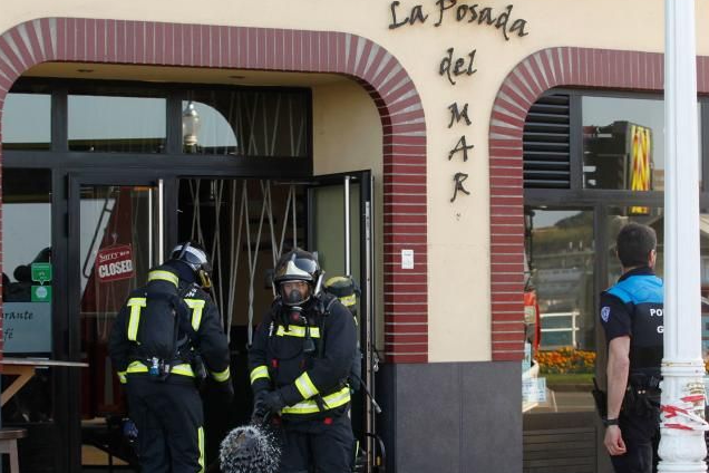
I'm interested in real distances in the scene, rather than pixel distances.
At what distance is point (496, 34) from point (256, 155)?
2.07m

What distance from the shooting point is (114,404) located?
38.0ft

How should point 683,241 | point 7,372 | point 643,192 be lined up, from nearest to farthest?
point 683,241 → point 7,372 → point 643,192

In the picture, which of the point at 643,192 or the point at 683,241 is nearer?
the point at 683,241

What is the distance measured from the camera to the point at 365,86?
11002 mm

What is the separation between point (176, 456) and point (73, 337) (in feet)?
5.77

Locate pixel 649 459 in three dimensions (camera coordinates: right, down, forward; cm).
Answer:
(164, 124, 831)

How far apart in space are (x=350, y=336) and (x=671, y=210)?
2.38 metres

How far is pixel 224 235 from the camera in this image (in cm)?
1235

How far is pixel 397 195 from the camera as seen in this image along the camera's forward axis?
35.7 feet

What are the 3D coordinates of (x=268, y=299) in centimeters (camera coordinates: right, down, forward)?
(-72, 52, 1253)

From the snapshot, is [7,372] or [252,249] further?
[252,249]

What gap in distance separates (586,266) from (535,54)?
1745mm

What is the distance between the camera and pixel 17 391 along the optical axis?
10410mm

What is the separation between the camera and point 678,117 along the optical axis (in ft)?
24.5

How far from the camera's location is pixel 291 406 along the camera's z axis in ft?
29.5

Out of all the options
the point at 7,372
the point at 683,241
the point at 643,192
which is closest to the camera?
the point at 683,241

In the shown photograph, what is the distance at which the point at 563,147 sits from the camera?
11752 millimetres

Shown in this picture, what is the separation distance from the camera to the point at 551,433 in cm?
1166

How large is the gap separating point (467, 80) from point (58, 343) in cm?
360

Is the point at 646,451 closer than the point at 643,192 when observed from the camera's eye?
Yes

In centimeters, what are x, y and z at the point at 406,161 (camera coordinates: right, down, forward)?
(38, -55, 1093)

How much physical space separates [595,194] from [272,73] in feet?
9.13
